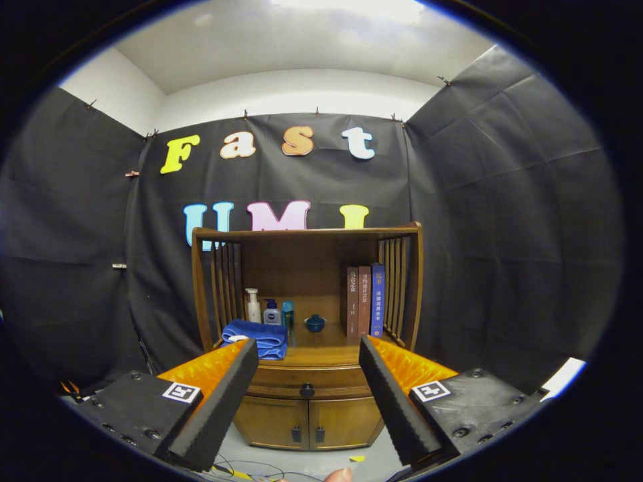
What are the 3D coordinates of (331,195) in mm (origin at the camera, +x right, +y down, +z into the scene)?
(52, -270, 1122)

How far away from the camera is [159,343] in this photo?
95.4 centimetres

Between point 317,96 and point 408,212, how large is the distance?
1.131 meters

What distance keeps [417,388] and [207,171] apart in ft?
4.460

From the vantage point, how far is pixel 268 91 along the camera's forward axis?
1.250m

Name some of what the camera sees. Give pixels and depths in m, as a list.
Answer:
- countertop (324, 353): 0.523 m
- slim teal bottle (287, 316): 0.658 m
- folded blue towel (258, 333): 0.534 m
- white pump bottle (253, 306): 0.661 m
- small blue bowl (315, 323): 0.681 m
- dark round knob (307, 390): 0.415 m

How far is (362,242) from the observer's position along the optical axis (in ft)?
2.672

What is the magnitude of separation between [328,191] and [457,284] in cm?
84.4

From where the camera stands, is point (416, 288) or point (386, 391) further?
point (416, 288)

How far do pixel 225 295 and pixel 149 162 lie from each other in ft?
4.202

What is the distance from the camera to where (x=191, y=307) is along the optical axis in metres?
1.004

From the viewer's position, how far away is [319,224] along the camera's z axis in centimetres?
110.0

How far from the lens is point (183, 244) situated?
104.6 cm

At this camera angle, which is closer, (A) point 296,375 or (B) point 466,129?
(A) point 296,375

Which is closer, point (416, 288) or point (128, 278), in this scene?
point (416, 288)

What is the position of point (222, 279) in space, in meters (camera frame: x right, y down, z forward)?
(-0.297, 0.131, 0.600)

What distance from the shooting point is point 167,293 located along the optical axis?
100.7 centimetres

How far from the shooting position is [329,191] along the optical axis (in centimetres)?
112.5
